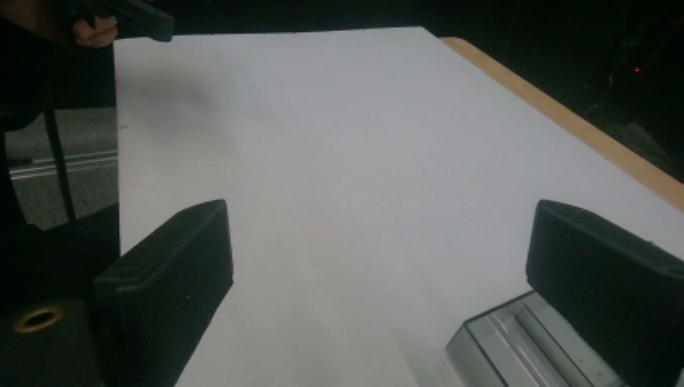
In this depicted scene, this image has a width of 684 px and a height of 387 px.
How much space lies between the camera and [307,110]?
1.340ft

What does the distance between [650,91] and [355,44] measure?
66.52 inches

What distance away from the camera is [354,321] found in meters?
0.23

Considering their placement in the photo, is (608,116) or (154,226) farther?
(608,116)

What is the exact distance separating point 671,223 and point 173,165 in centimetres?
48.1

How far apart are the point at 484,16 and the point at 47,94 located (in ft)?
5.32

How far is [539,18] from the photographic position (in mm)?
1683

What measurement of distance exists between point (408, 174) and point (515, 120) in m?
0.20

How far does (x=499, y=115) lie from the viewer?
458 millimetres

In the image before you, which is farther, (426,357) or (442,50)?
(442,50)

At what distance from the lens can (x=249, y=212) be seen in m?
0.29

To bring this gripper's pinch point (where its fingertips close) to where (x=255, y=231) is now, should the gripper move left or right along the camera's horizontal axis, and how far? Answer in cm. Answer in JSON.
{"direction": "left", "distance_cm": 7.6}

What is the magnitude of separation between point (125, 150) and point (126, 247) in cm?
11.5

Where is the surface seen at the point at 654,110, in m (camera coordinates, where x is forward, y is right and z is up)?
(1.538, 1.381, 0.366)

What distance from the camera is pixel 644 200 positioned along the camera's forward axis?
0.36 m

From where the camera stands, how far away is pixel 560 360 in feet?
0.74

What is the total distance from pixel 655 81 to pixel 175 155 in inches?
78.98

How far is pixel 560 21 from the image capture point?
5.465 ft

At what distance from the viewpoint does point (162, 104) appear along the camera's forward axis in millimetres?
379

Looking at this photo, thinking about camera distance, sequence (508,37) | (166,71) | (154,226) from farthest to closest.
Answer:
(508,37)
(166,71)
(154,226)

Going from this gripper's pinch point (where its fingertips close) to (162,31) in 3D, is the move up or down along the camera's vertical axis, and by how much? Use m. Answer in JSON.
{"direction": "up", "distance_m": 0.134}

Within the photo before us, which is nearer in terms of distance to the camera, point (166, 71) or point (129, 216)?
point (129, 216)

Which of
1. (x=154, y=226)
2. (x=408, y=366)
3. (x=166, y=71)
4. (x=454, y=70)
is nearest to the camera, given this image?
(x=408, y=366)

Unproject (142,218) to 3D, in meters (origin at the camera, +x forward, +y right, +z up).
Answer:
(0.268, -0.153, -0.019)

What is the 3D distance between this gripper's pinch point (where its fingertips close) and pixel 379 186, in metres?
0.22

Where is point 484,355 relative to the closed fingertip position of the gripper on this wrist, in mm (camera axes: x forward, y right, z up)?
(69, 66, -78)

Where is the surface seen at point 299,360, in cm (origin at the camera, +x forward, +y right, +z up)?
(21.0, -2.5, -10.1)
